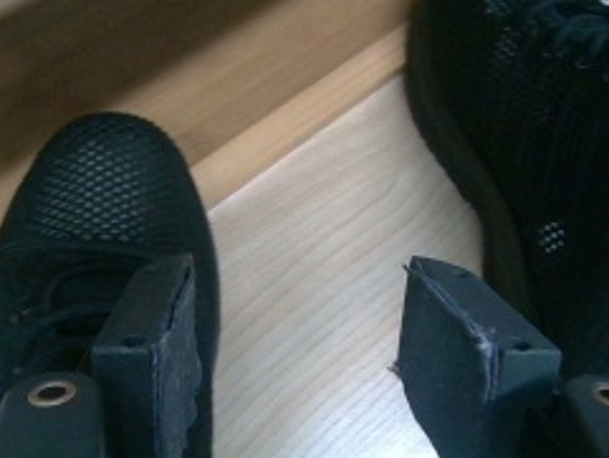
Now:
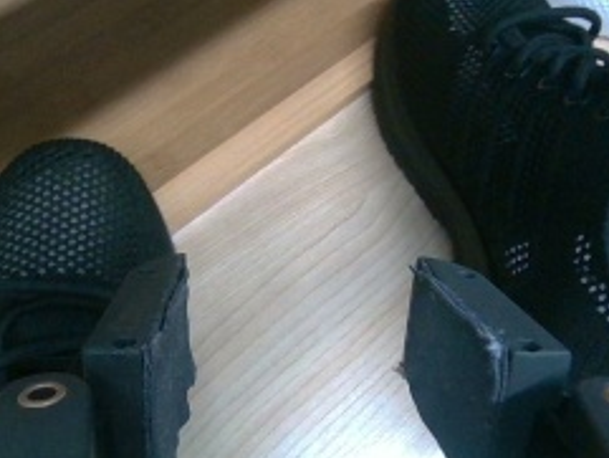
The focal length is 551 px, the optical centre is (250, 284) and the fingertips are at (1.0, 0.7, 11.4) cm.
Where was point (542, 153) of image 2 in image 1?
[580, 131]
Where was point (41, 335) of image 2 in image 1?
[87, 297]
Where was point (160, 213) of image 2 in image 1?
[197, 188]
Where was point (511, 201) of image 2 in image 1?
[547, 180]
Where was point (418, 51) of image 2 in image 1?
[452, 34]
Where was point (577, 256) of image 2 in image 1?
out of view
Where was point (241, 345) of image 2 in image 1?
[272, 321]
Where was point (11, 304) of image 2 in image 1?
[57, 268]
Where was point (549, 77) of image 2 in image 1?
[589, 56]
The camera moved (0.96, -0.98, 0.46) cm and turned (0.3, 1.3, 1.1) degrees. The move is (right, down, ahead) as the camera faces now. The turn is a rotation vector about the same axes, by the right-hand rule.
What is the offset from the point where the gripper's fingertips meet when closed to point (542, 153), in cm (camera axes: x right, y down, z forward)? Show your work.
In image 1: (580, 131)
Lens distortion: small
With the camera's turn undone = (580, 131) rotated by (-0.3, -1.3, -1.1) degrees = (560, 130)
Shift in y = 130 - 153 = -23 px
Pixels from centre = 130 - 284 = -154 px
Depth = (focal length * move down - pixels from centre * move ahead) / shift = (551 * (-0.98) - (-154) * 0.46) / (-23) = (-539.98 - (-70.84)) / (-23) = -469.14 / (-23) = 20.4 cm
Right of the camera = (x - centre x) * depth / focal length = (542 - 250) * 20.4 / 551 = 10.8 cm
Down from the camera = (y - centre y) * depth / focal length = (153 - 284) * 20.4 / 551 = -4.9 cm
From the fingertips = (right, down, depth) - fingertips = (10.8, -4.9, 20.4) - (1.0, 0.7, 11.4) = (9.8, -5.6, 9.0) cm
Between the fingers? no
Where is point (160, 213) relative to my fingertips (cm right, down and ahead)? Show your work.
In image 1: (197, 188)
Lens distortion: small
With the camera's turn undone = (197, 188) rotated by (-0.3, -1.3, -1.1) degrees = (183, 192)
Shift in x = 183 - 160 = 23 px
Pixels from centre = 183 - 250 = -67 px
Depth = (focal length * move right - pixels from centre * move ahead) / shift = (551 * 0.96 - (-67) * 0.46) / 23 = (528.96 - (-30.82)) / 23 = 559.78 / 23 = 24.3 cm
Right of the camera = (x - centre x) * depth / focal length = (160 - 250) * 24.3 / 551 = -4.0 cm
Down from the camera = (y - centre y) * depth / focal length = (213 - 284) * 24.3 / 551 = -3.1 cm
From the fingertips = (right, down, depth) - fingertips = (-4.0, -3.1, 24.3) - (1.0, 0.7, 11.4) = (-5.0, -3.8, 12.9) cm
Between the fingers? no
